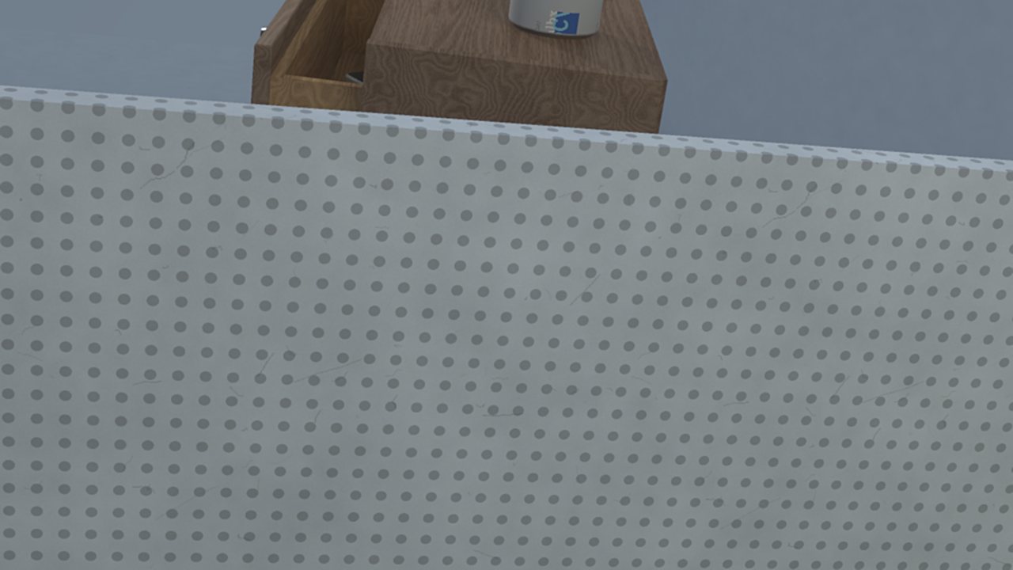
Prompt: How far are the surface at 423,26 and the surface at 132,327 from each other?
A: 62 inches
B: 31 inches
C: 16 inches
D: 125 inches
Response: C

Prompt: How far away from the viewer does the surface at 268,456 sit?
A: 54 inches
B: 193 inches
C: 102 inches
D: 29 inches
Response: D

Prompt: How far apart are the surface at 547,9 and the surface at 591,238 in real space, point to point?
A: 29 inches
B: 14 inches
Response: B

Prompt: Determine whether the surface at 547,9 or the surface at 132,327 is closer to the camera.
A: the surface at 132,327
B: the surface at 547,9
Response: A

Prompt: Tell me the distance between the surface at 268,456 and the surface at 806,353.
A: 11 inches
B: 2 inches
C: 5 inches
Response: A

